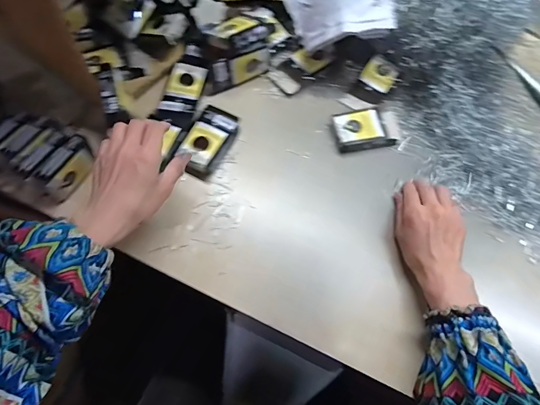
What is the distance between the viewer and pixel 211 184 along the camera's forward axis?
497mm

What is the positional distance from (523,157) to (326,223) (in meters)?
0.295

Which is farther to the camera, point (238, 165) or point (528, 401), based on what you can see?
point (238, 165)

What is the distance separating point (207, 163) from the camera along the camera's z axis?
48.5cm

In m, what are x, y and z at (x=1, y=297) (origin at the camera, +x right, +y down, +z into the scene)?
(-0.233, 0.082, 0.317)

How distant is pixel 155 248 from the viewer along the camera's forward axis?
17.80 inches

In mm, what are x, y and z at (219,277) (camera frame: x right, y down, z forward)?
(-64, 94, 458)

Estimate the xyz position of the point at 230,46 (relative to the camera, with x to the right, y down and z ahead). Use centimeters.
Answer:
(-5.5, -21.8, 50.9)

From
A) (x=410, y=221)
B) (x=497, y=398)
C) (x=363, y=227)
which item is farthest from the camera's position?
(x=363, y=227)

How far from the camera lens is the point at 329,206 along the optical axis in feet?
1.662

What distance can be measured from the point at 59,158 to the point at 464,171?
1.750 feet

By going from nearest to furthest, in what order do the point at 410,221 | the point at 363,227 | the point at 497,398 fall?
the point at 497,398, the point at 410,221, the point at 363,227

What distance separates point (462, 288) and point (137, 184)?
0.369 metres

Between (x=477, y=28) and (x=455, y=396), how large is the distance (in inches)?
17.40

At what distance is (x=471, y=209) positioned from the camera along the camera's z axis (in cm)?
50.8

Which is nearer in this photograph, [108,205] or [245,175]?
[108,205]

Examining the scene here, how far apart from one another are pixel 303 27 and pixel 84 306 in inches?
19.43

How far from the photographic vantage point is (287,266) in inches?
18.39

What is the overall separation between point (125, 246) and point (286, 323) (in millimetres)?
216

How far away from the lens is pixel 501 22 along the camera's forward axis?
0.474 meters

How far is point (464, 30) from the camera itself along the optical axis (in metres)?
0.480

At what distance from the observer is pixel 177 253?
1.503 ft
